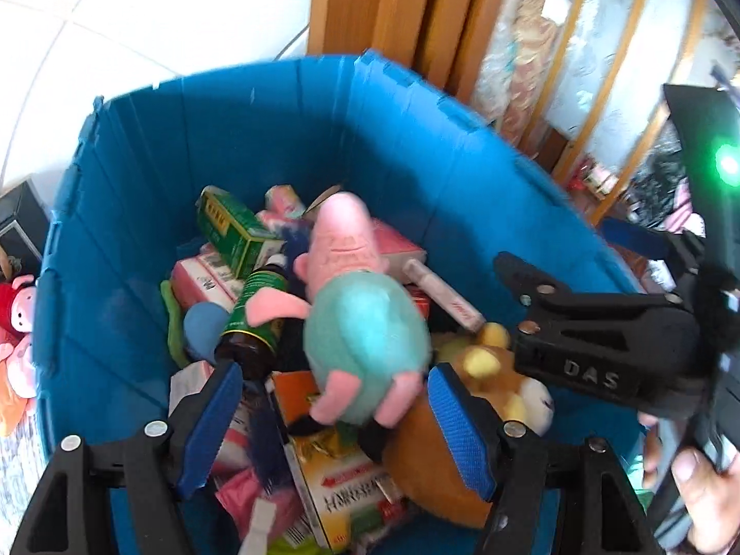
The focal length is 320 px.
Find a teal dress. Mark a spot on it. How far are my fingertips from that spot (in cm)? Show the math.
Where the fingertips would meet: pixel (331, 364), depth ~ 13.1 cm
Teal dress: pixel (366, 328), depth ~ 18.7 cm
Forward = object depth - fingertip depth = 18.7 - 13.1 = 5.6 cm
Right of the fingertips ~ 2.1 cm
Down from the fingertips ~ -0.7 cm
Distance = sqrt(forward**2 + right**2 + down**2) = sqrt(5.6**2 + 2.1**2 + (-0.7)**2) = 6.0 cm
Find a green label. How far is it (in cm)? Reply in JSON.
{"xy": [269, 333], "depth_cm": 25.2}
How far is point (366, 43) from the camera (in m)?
0.493
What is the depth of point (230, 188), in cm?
47.6
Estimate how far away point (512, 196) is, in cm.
26.2
